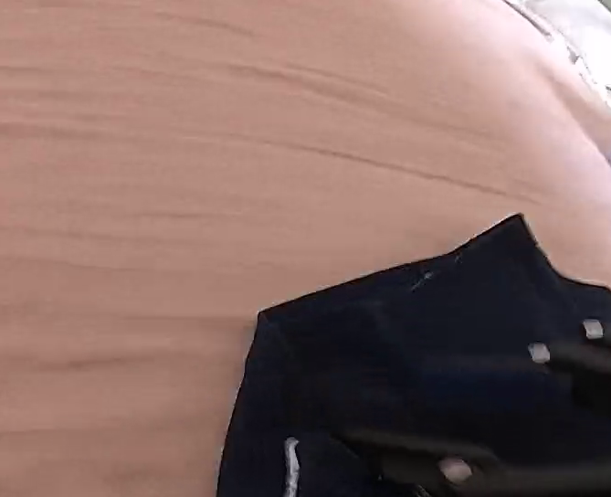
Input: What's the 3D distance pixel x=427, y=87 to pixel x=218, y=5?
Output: about 14.1 cm
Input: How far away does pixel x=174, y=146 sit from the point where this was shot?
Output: about 22.0 cm
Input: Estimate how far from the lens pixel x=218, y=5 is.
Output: about 33.0 cm
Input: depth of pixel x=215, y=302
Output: about 17.6 cm
